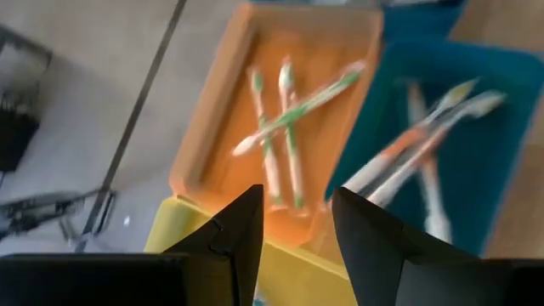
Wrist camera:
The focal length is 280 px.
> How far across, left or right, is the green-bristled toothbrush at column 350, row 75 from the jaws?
8 centimetres right
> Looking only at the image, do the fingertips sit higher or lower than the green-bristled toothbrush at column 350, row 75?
lower
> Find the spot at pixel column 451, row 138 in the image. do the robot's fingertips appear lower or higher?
lower
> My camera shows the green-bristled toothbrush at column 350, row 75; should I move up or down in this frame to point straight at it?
up
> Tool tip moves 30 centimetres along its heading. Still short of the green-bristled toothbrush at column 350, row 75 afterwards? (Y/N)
N
